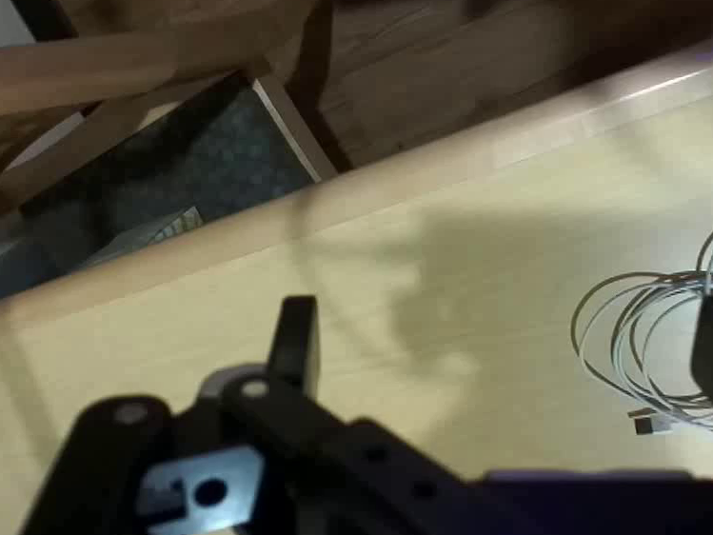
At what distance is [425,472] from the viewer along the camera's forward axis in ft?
0.291

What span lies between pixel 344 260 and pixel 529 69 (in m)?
0.844

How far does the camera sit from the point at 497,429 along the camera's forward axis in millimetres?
560

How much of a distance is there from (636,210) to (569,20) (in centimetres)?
83.2

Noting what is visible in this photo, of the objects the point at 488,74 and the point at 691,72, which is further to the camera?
the point at 488,74

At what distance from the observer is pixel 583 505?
3.61 inches

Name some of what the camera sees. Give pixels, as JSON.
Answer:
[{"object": "white cable", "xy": [683, 282]}]

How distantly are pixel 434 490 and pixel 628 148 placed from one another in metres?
0.389

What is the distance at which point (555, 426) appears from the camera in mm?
543

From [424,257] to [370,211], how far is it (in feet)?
0.166

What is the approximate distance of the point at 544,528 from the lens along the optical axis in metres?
0.078

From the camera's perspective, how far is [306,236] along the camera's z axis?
0.510m

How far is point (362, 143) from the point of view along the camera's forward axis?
135.8 centimetres

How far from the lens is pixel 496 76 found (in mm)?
1236

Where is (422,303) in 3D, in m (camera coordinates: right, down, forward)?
(0.049, 0.026, 0.517)

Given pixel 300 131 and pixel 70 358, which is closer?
pixel 70 358

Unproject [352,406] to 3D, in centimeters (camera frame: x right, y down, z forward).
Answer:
(-0.3, 11.5, 58.5)

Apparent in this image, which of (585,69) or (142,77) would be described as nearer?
(142,77)
